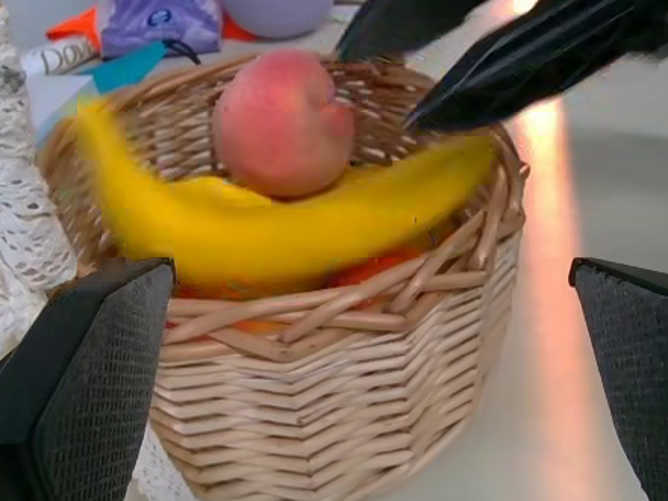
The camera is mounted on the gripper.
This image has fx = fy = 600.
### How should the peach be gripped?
Grip it gently around its sides with light force, so it doesn't bruise.

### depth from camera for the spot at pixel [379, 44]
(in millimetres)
Roughly 204 mm

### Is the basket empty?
No, there is fruit in it.

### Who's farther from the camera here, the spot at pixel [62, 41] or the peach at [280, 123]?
The spot at pixel [62, 41]

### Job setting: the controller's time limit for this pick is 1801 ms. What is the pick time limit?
The pick time limit is 1801 ms.

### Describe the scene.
A woven wicker basket holding several pieces of fruit sits on a pale surface. White lacy fabric lies to the left, and some colourful items are behind the basket. Dark gripper parts show at the edges of the view.

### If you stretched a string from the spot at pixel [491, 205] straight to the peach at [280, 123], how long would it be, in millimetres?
Roughly 115 mm

